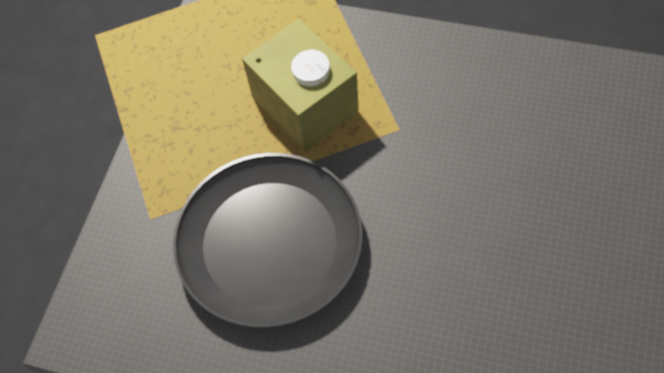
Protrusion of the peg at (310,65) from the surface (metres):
0.01
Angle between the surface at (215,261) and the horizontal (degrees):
0
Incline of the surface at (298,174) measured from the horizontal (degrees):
29
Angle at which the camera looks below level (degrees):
61
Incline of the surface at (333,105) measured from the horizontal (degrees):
90
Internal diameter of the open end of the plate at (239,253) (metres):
0.21
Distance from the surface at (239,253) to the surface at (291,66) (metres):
0.23
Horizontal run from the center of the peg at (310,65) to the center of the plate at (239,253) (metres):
0.19
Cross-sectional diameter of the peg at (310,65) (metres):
0.04
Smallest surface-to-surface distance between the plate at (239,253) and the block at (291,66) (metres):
0.02
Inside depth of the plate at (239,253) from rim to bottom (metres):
0.02
